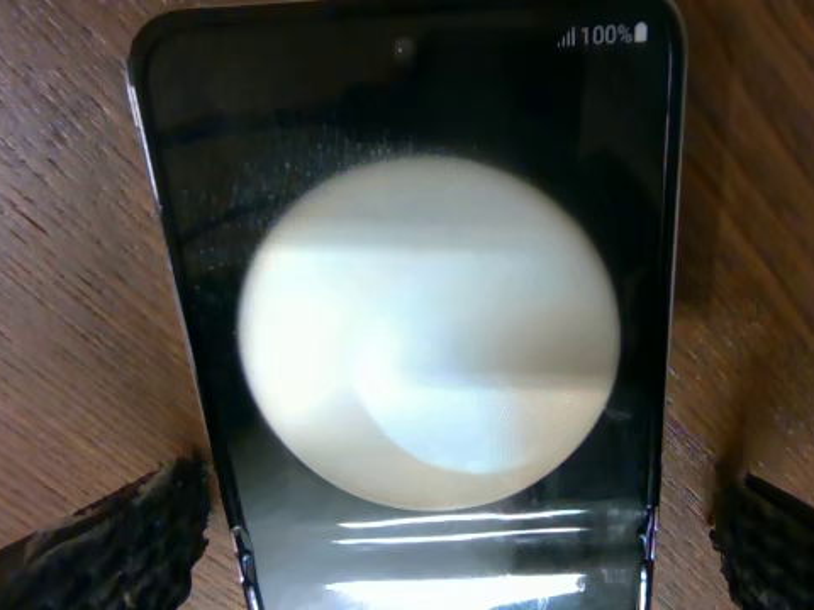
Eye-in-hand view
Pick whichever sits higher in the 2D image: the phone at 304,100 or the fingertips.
The phone at 304,100.
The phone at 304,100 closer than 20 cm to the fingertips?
Yep.
